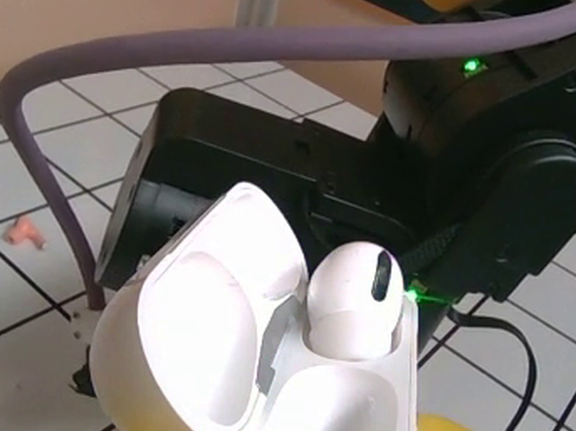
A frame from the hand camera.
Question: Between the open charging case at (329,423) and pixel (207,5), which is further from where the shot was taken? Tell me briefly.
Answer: Pixel (207,5).

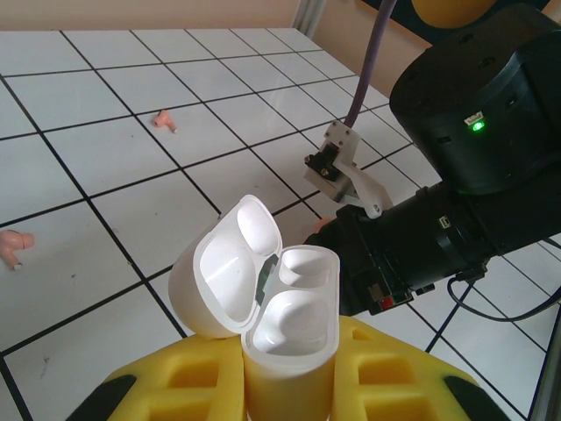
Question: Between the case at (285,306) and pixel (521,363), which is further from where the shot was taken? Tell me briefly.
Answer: Pixel (521,363).

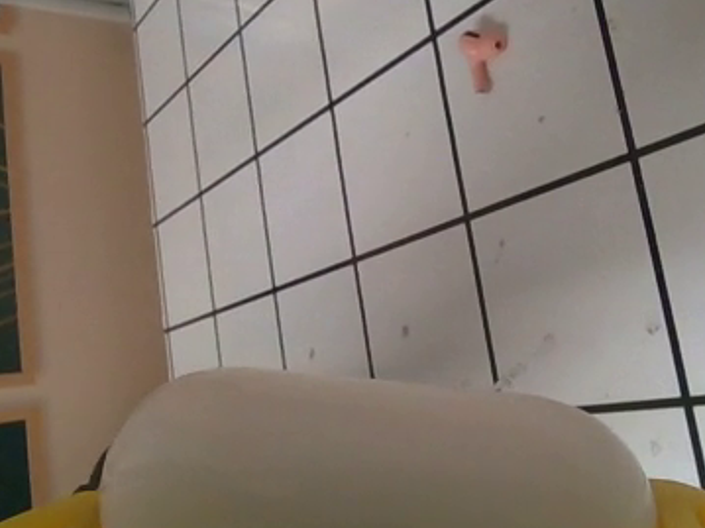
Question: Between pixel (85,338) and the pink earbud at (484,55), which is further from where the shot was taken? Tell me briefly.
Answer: Pixel (85,338).

